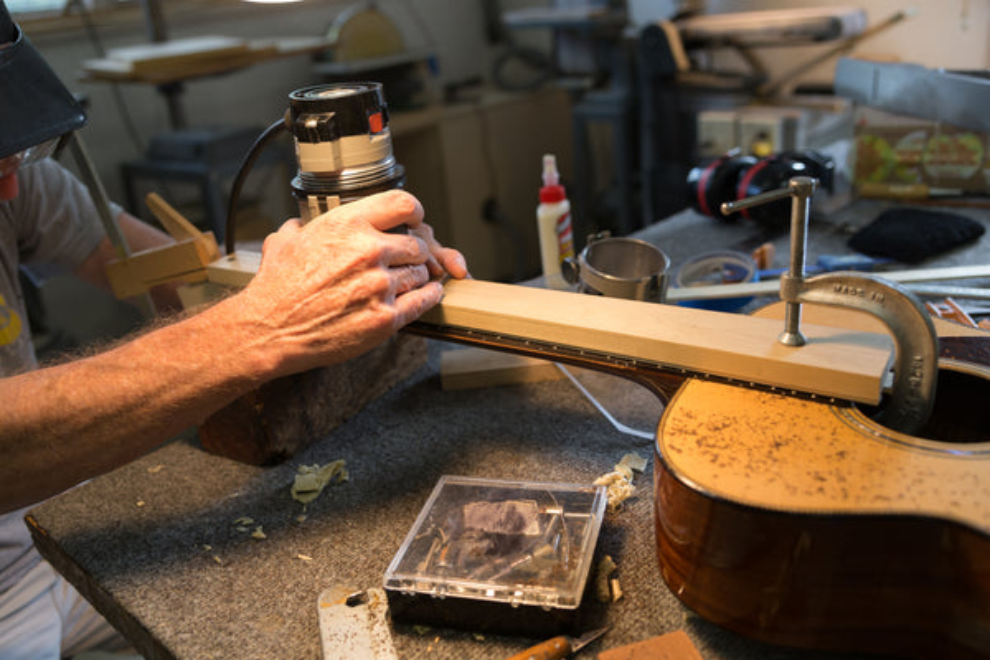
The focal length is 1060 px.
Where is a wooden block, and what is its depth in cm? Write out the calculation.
Position in the image: (307, 405)
Opposite edges: (207, 449), (424, 348)
Apparent size = √((424 - 207)² + (449 - 348)²) = 239 px
True size ≈ 20.2 cm
Distance = focal length × true size / apparent size = 1060 × 20.2 / 239 = 89.6 cm
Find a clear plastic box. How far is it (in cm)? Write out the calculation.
Position in the image: (497, 555)
Opposite edges: (385, 586), (601, 525)
Apparent size = √((601 - 385)² + (586 - 525)²) = 224 px
True size ≈ 14.9 cm
Distance = focal length × true size / apparent size = 1060 × 14.9 / 224 = 70.5 cm
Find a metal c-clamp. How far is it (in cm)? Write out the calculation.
Position in the image: (863, 299)
Opposite edges: (761, 193), (933, 405)
Apparent size = √((933 - 761)² + (405 - 193)²) = 273 px
True size ≈ 18.0 cm
Distance = focal length × true size / apparent size = 1060 × 18.0 / 273 = 69.9 cm
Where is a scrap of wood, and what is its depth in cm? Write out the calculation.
Position in the image: (492, 368)
Opposite edges: (441, 368), (560, 370)
Apparent size = √((560 - 441)² + (370 - 368)²) = 119 px
True size ≈ 10.7 cm
Distance = focal length × true size / apparent size = 1060 × 10.7 / 119 = 95.3 cm
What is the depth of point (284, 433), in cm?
87.8
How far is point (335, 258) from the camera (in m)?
0.782
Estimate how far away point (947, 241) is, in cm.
108.3
